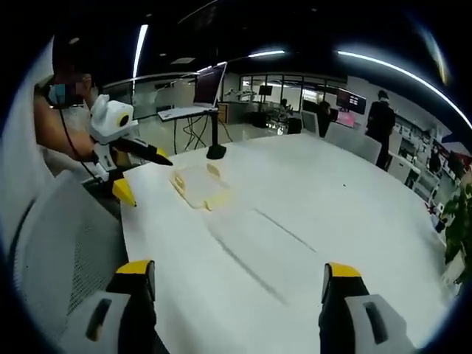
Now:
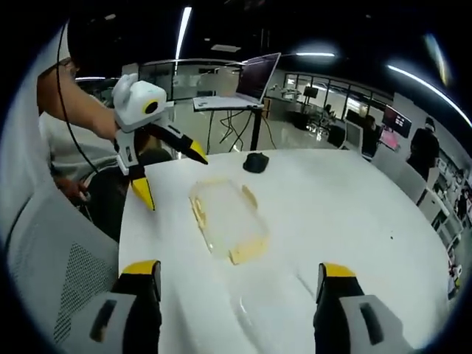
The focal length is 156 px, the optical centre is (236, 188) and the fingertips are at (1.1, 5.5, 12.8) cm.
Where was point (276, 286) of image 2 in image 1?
[243, 219]
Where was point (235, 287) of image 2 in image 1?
[212, 224]
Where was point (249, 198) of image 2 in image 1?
[213, 171]
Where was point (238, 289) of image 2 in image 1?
[215, 225]
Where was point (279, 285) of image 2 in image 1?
[245, 218]
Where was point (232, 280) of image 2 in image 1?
[210, 220]
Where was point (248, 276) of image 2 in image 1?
[221, 215]
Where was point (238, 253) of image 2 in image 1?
[211, 202]
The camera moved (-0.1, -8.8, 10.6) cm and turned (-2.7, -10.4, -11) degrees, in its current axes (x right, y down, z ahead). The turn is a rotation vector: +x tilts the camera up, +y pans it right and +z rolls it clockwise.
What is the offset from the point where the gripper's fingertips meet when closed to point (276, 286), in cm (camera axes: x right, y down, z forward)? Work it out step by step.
Match in image 1: (243, 219)
Lens distortion: too large to triangulate
Estimated depth ≈ 18.6 cm
Right of the camera ≈ 5.8 cm
Down from the camera ≈ 14.2 cm
Offset = (right, down, depth) − fingertips = (5.8, 14.2, 18.6) − (1.1, 5.5, 12.8) = (4.7, 8.7, 5.8) cm
Would closing now pinch that exact spot? no
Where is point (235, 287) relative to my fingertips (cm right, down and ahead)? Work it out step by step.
Match in image 1: (212, 224)
Lens distortion: too large to triangulate
Estimated depth ≈ 18.2 cm
Right of the camera ≈ -0.1 cm
Down from the camera ≈ 13.6 cm
Offset = (right, down, depth) − fingertips = (-0.1, 13.6, 18.2) − (1.1, 5.5, 12.8) = (-1.2, 8.1, 5.4) cm
Would closing now pinch that exact spot? no
